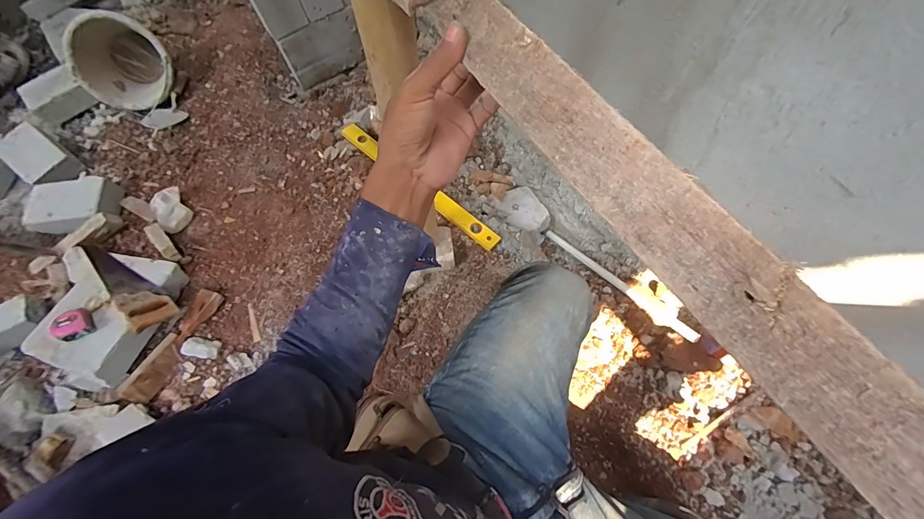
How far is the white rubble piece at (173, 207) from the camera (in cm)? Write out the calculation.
Opposite edges: (159, 191), (182, 230)
Physical span ≈ 12.7 cm
Apparent span = √((182 - 159)² + (230 - 191)²) = 45 px
Focal length ≈ 400 px
Depth = focal length × physical span / apparent span = 400 × 12.7 / 45 = 112.9 cm
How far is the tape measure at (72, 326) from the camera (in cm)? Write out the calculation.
Opposite edges: (49, 332), (92, 317)
Physical span ≈ 9.9 cm
Apparent span = √((92 - 49)² + (332 - 317)²) = 46 px
Depth = focal length × physical span / apparent span = 400 × 9.9 / 46 = 86.1 cm
